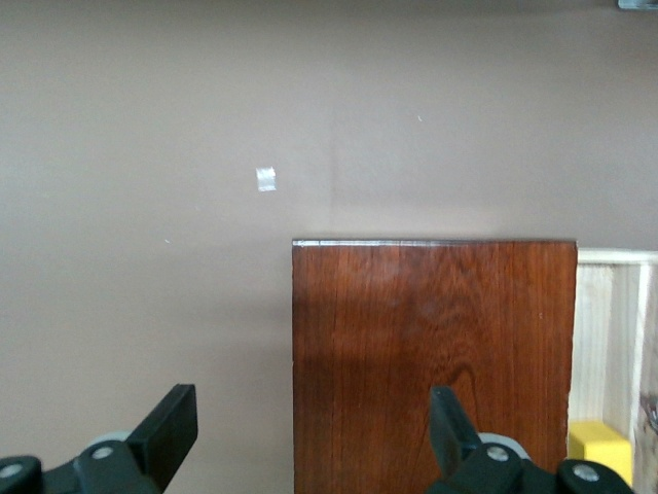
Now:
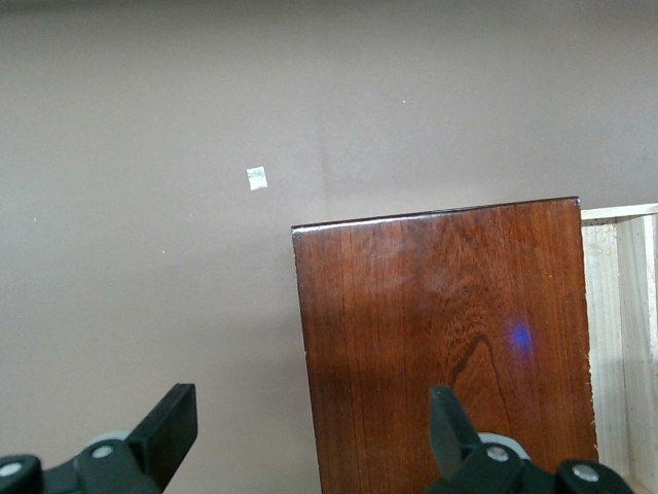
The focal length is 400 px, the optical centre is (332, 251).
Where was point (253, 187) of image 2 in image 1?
[261, 188]
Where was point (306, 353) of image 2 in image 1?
[294, 364]
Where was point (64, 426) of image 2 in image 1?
[54, 399]
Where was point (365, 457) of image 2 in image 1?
[339, 469]
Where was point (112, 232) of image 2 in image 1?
[119, 216]
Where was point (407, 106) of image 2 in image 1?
[422, 124]
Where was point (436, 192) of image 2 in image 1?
[441, 212]
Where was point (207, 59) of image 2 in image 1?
[229, 55]
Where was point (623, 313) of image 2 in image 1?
[610, 355]
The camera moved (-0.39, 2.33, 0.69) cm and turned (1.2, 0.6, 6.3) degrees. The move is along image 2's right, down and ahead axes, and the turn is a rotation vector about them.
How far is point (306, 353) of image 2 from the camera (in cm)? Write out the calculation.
Same point in image 1: (294, 364)
Lens distortion: small
Corrected for the turn = (294, 364) rotated by (-1.2, -0.6, -6.3) degrees = (303, 377)
Disparity in y = 377 − 353 = 24 px
Pixels from centre = 377 − 251 = 126 px
Depth = (focal length × move down − pixels from centre × move ahead) / disparity = (400 × 2.33 − 126 × 0.69) / 24 = (932 − 86.94) / 24 = 845.06 / 24 = 35.2 cm
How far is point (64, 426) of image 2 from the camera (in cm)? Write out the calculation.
Same point in image 1: (54, 399)
Lens distortion: small
Corrected for the turn = (54, 399) rotated by (-1.2, -0.6, -6.3) degrees = (64, 440)
Disparity in y = 440 − 426 = 14 px
Pixels from centre = 440 − 251 = 189 px
Depth = (focal length × move down − pixels from centre × move ahead) / disparity = (400 × 2.33 − 189 × 0.69) / 14 = (932 − 130.41) / 14 = 801.59 / 14 = 57.3 cm
